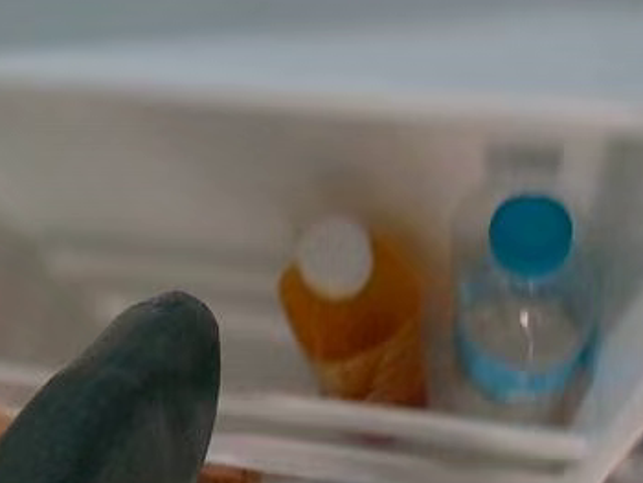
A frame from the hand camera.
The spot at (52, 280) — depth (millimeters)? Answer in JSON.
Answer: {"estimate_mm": 464}
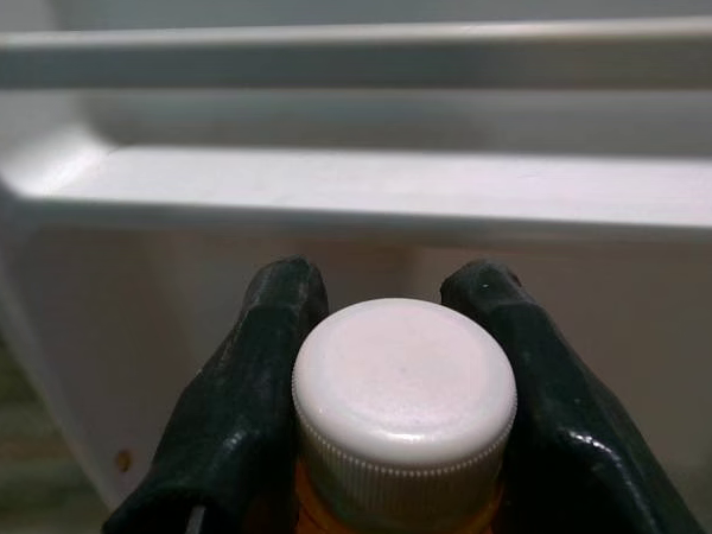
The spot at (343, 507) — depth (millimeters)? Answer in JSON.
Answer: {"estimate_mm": 61}
